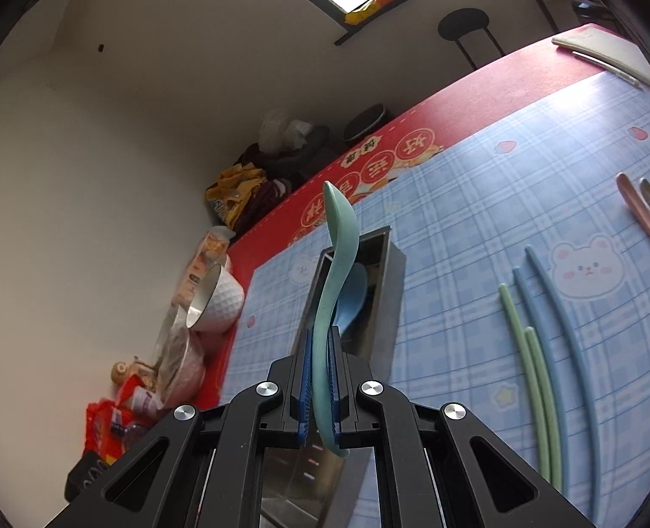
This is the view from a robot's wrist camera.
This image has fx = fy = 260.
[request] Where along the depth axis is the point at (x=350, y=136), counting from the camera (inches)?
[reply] 39.1 in
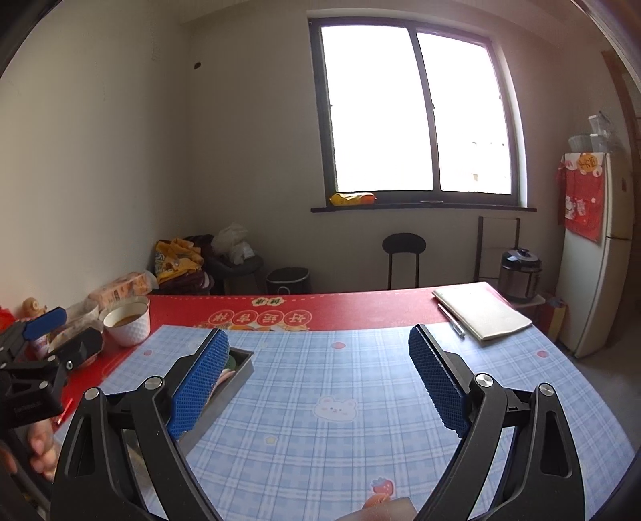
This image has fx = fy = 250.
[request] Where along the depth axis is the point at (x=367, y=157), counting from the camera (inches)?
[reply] 54.8 in
